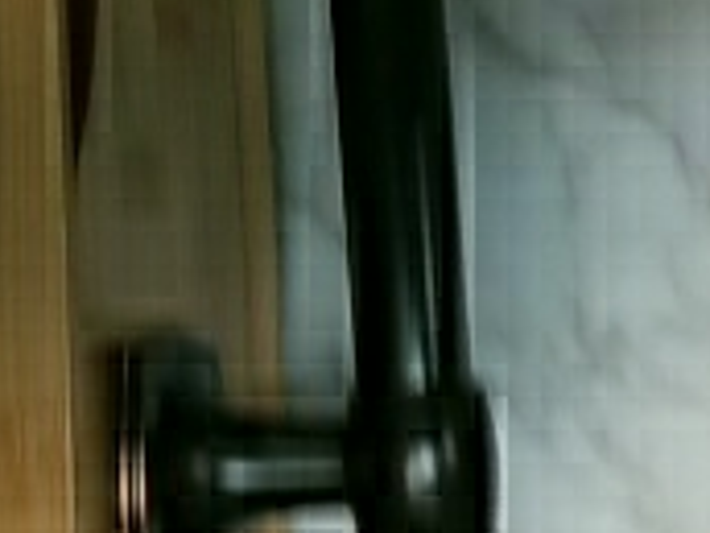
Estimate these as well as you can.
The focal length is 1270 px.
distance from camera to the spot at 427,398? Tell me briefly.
I'd estimate 227 mm.
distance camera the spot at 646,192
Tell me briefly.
309 mm or so.
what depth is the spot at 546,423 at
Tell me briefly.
About 313 mm from the camera.
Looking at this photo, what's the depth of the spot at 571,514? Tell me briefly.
311 mm or so.
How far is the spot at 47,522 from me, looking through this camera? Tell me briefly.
Depth: 201 mm.
